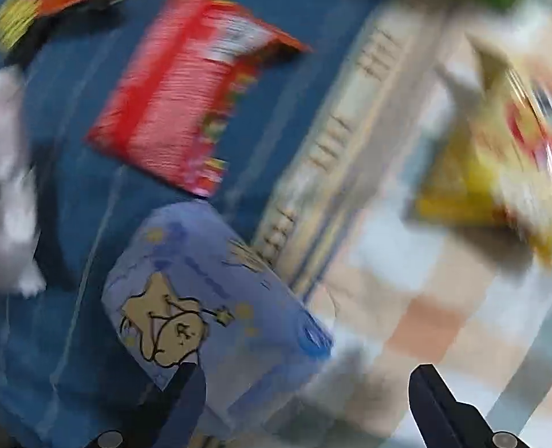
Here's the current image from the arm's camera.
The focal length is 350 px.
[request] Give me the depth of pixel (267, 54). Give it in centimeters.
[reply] 20.0 cm
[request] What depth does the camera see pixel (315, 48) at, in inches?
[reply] 7.8 in
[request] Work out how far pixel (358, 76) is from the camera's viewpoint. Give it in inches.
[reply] 7.5 in
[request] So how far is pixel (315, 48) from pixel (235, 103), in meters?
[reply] 0.059 m
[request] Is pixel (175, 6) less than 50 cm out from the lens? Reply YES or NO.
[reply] YES
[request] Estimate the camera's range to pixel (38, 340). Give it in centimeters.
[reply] 22.9 cm
